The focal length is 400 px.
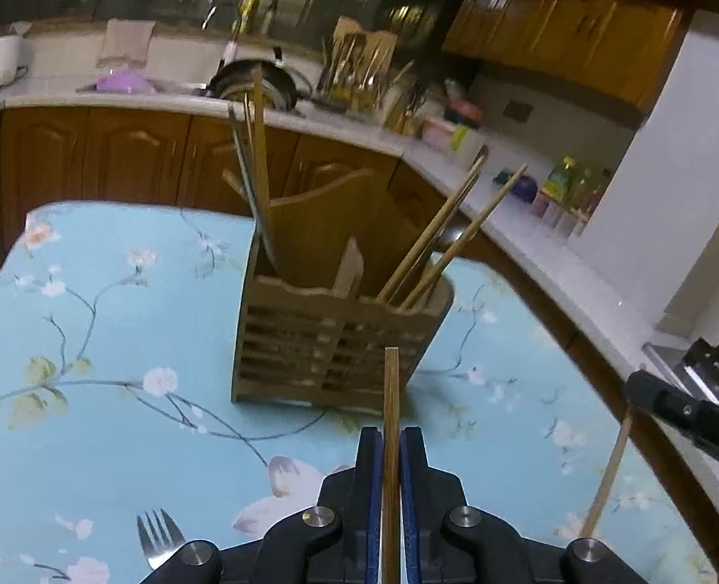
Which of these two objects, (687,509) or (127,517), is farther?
(687,509)

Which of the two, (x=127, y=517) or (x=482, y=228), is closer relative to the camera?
(x=127, y=517)

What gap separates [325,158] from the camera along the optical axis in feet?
4.190

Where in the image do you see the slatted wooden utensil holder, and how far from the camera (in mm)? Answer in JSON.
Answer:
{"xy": [334, 343], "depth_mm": 286}

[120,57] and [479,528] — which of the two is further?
[120,57]

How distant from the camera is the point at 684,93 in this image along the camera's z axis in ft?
2.177

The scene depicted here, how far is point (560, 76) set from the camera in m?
1.007

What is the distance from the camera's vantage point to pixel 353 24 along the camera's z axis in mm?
1397

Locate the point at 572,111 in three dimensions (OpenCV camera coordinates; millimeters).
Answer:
(809, -742, 1287)

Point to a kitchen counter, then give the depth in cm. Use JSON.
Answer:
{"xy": [140, 95], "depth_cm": 100.0}

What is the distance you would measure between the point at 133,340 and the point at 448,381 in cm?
32.0

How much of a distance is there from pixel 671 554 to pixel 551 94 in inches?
63.94

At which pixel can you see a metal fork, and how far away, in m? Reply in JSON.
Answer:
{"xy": [157, 536], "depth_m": 0.186}

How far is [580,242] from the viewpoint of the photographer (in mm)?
982

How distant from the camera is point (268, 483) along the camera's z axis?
0.250 m

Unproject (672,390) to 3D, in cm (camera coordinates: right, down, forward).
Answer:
(15.9, 4.6, 15.1)

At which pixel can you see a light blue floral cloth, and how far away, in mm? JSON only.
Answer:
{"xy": [63, 388], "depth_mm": 243}

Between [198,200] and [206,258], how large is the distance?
881 millimetres

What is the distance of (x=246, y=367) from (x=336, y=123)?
1.272 m

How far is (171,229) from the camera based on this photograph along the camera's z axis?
484 mm

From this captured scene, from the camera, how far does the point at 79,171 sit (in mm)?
1007

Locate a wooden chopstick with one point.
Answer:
(390,394)
